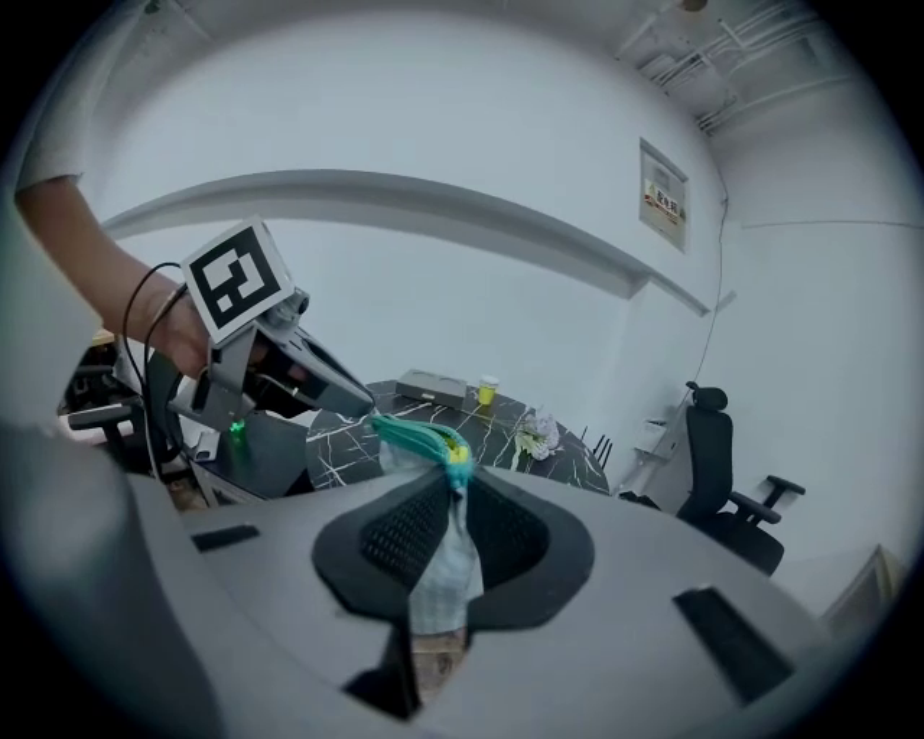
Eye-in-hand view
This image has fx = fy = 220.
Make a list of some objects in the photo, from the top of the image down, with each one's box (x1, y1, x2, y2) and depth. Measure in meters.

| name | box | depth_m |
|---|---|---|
| gray box | [396, 370, 468, 408] | 0.725 |
| yellow cup | [478, 375, 500, 406] | 0.798 |

